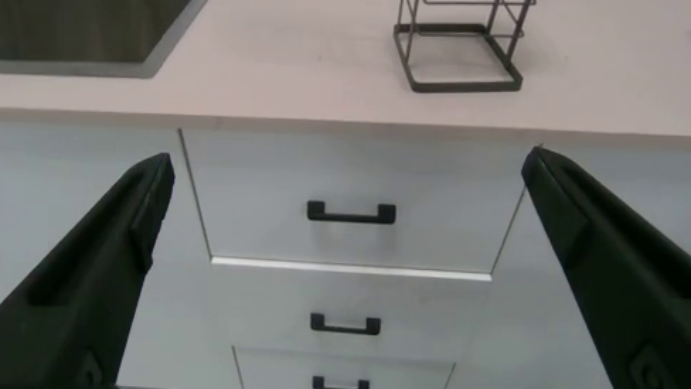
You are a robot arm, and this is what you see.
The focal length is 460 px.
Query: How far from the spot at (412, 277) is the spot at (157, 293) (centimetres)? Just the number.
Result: 36.3
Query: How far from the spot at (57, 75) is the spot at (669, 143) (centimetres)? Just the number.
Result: 62.4
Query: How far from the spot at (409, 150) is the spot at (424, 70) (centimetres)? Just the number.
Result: 10.3
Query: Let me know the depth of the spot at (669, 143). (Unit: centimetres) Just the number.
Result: 45.0
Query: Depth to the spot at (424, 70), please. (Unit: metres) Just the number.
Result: 0.515
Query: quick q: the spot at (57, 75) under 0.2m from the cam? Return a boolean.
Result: False
